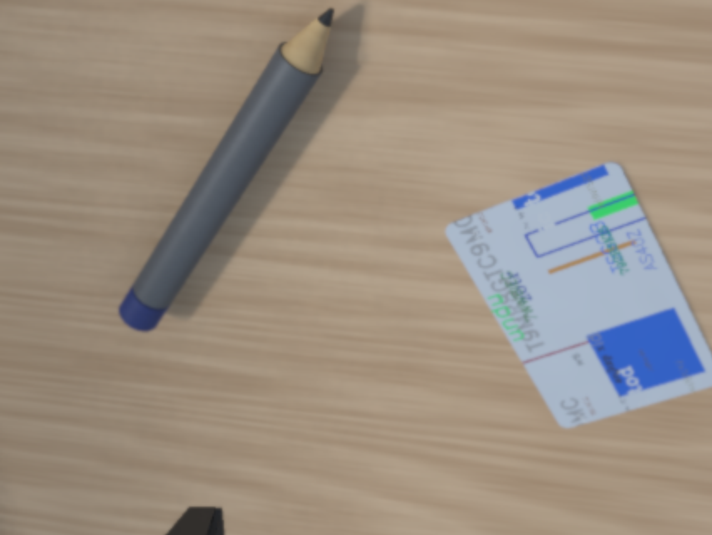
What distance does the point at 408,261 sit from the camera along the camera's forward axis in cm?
31.1

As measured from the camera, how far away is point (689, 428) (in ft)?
1.082

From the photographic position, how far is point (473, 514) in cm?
36.8

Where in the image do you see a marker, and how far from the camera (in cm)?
(228, 174), 28.7 cm

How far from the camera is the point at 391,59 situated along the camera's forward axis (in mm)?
274

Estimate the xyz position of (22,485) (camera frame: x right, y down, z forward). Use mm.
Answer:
(-127, 83, 399)

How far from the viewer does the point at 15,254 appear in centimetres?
33.4

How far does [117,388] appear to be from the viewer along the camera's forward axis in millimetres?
361

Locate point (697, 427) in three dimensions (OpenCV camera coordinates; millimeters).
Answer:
(109, 51, 329)

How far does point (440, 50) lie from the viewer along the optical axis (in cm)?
27.0

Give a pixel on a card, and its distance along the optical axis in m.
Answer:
(585, 296), 0.306 m

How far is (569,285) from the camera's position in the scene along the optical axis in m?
0.305
